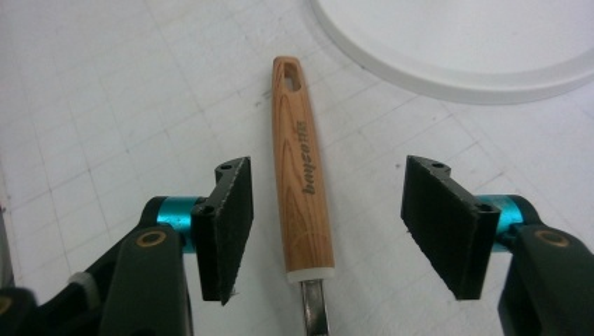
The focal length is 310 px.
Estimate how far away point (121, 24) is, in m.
0.207
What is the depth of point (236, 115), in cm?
17.5
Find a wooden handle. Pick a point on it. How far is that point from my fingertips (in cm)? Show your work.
Where the fingertips would meet: at (320, 191), depth ≈ 11.2 cm
Wooden handle: at (300, 178), depth ≈ 14.1 cm
Forward = object depth − fingertip depth = 14.1 − 11.2 = 2.9 cm
Right of the fingertips ≈ -0.7 cm
Down from the fingertips ≈ -0.4 cm
Distance = √(forward² + right² + down²) = √(2.9² + (-0.7)² + (-0.4)²) = 3.0 cm
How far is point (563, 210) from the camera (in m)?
0.145
